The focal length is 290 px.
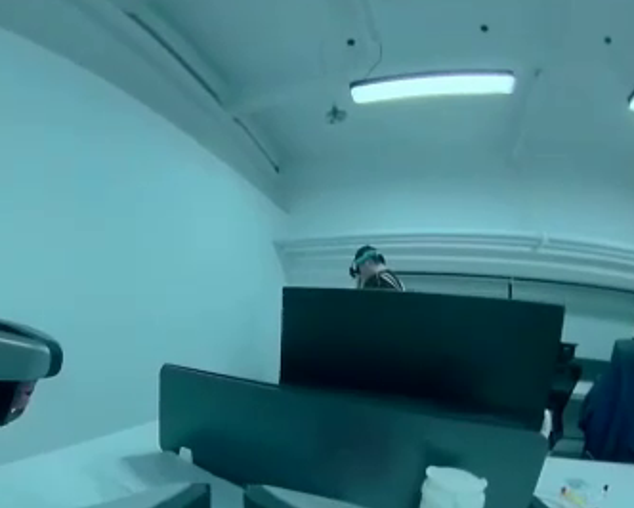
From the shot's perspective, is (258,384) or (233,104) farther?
(233,104)

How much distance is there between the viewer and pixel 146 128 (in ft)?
5.607

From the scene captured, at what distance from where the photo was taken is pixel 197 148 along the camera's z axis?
2242mm

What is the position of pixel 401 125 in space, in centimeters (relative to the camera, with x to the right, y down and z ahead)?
(99.1, -147.0, 342.9)

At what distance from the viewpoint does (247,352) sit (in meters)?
2.553

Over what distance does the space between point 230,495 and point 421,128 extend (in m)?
3.841

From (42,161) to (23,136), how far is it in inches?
6.03

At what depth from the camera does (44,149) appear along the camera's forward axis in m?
1.012

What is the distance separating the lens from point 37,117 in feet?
3.235

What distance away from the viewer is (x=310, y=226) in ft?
12.409

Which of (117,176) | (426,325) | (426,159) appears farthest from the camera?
(426,159)

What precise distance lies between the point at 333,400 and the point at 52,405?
1.291 m

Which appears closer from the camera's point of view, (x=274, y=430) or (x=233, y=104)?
(x=274, y=430)

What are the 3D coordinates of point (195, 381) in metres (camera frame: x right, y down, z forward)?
(-0.271, 0.286, 0.571)

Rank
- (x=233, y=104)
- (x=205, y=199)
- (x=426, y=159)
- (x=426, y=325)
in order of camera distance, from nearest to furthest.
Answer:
(x=426, y=325), (x=205, y=199), (x=233, y=104), (x=426, y=159)

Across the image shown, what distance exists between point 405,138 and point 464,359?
3507 mm

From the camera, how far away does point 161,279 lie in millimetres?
1646

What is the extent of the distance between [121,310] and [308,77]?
8.613 feet

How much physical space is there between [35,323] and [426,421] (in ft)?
4.736

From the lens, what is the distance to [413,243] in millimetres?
3208

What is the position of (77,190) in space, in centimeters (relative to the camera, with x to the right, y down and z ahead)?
(-115.5, -40.7, 116.5)

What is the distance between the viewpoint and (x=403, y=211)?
11.468 ft

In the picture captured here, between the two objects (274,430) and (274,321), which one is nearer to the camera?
(274,430)
